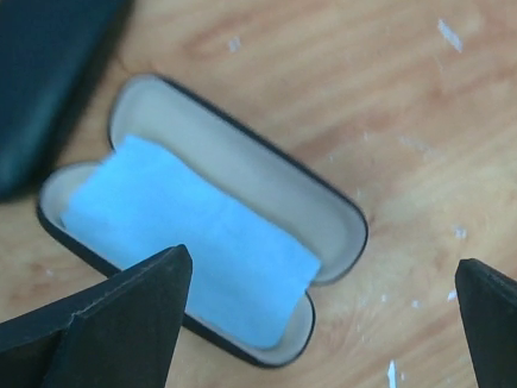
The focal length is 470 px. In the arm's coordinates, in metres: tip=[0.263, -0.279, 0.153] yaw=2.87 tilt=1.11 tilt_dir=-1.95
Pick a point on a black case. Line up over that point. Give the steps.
Black case: pixel (19, 88)
Where the gripper would land: (280, 285)
Error right in the image ≈ -0.144 m
Error up in the image ≈ 0.095 m
Image right, in the arm's axes = (cos(yaw), sin(yaw)) = (cos(2.87), sin(2.87)) = (-0.963, 0.268)
Image up, in the arm's axes = (-sin(yaw), cos(yaw)) = (-0.268, -0.963)
Move = error right * image right + error up * image up = -0.144 * (-0.963, 0.268) + 0.095 * (-0.268, -0.963) = (0.113, -0.130) m
New position = tip + move = (0.263, -0.279) + (0.113, -0.130) = (0.376, -0.409) m
Length of the move = sqrt(0.113^2 + (-0.130)^2) = 0.172 m
Lined up before the move (within 0.02 m)? 0.172 >= 0.02, so no
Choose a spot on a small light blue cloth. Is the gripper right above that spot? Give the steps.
Small light blue cloth: pixel (143, 202)
Where the gripper would land: (280, 285)
Error right in the image ≈ -0.080 m
Error up in the image ≈ 0.043 m
Image right, in the arm's axes = (cos(yaw), sin(yaw)) = (cos(2.87), sin(2.87)) = (-0.963, 0.268)
Image up, in the arm's axes = (-sin(yaw), cos(yaw)) = (-0.268, -0.963)
Move = error right * image right + error up * image up = -0.080 * (-0.963, 0.268) + 0.043 * (-0.268, -0.963) = (0.066, -0.063) m
New position = tip + move = (0.263, -0.279) + (0.066, -0.063) = (0.329, -0.342) m
Length of the move = sqrt(0.066^2 + (-0.063)^2) = 0.091 m
Lined up (within 0.02 m)? 0.091 >= 0.02, so no
